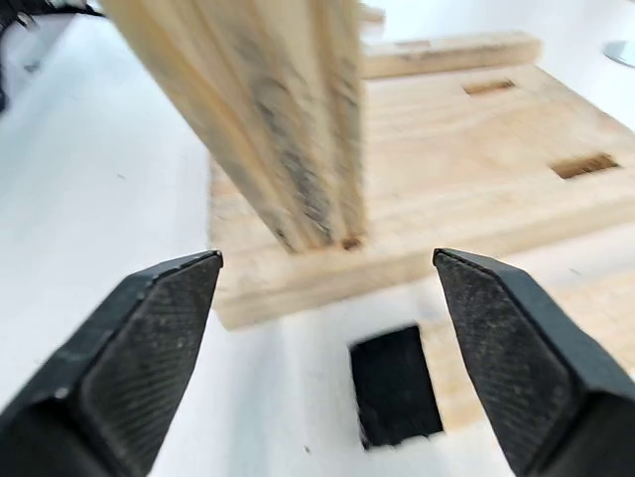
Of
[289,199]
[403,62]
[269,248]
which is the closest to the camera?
[289,199]

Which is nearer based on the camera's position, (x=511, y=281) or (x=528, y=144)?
(x=511, y=281)

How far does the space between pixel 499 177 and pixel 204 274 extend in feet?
0.495

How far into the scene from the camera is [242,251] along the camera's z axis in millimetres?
139

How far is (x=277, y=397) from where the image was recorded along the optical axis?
0.391 feet

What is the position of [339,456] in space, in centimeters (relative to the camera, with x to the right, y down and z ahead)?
(0.6, 7.3, 10.6)

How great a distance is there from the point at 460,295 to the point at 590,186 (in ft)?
0.413

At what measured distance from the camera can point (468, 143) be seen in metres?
0.179

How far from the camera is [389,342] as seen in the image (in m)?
0.124

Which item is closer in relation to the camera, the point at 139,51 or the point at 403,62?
the point at 139,51

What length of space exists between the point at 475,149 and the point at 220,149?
0.500 feet

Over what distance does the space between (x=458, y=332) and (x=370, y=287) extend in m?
0.055

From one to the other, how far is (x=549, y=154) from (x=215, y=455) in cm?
21.5

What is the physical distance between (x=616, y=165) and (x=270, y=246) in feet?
0.614

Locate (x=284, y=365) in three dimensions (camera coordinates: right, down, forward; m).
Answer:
(-0.016, 0.048, 0.125)

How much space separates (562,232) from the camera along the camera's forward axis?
0.146m

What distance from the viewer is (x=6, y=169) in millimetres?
214

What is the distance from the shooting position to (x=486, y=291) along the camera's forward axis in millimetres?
70

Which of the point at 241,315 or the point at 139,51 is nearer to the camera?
the point at 139,51

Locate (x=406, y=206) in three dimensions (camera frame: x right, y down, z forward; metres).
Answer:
(0.041, -0.021, 0.149)

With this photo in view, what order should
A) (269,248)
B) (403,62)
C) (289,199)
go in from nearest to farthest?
(289,199)
(269,248)
(403,62)

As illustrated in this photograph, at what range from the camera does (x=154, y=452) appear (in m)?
0.064

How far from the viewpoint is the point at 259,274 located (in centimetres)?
13.2
